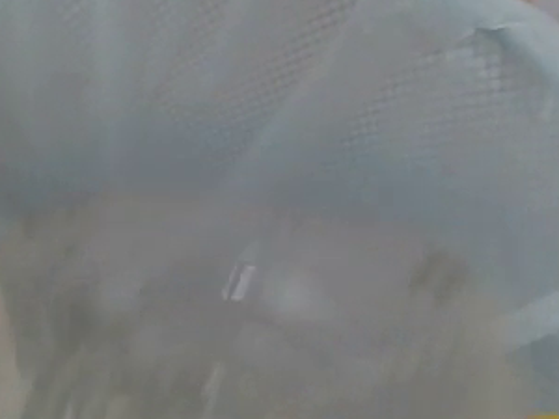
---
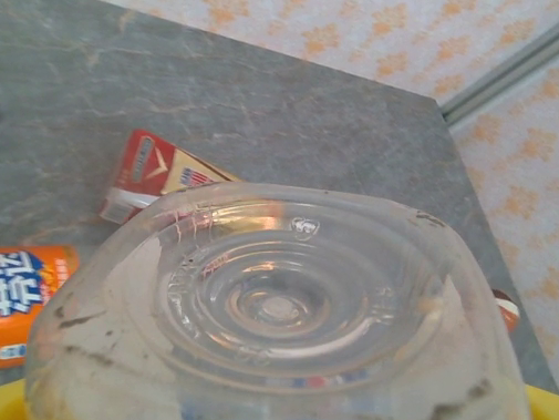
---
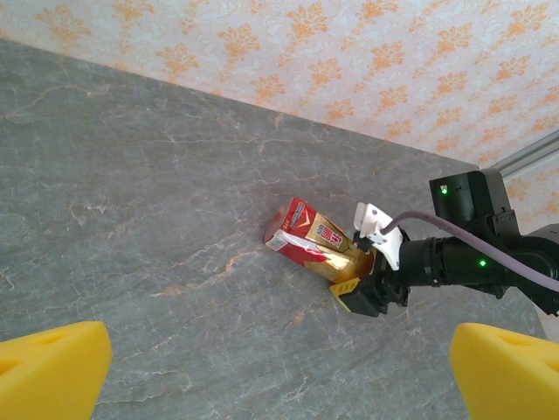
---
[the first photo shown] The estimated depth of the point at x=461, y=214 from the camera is 21.2 centimeters.
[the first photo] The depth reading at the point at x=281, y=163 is 23.2 centimeters.
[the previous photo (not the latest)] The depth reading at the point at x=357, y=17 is 56.3 centimeters.
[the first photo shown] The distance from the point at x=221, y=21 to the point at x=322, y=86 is 3.5 centimeters.
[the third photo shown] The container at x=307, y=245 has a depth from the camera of 43.1 centimeters.
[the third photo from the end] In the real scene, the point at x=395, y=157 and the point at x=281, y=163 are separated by 3.7 centimeters, point to point.
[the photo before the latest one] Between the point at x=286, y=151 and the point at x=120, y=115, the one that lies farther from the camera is the point at x=286, y=151.
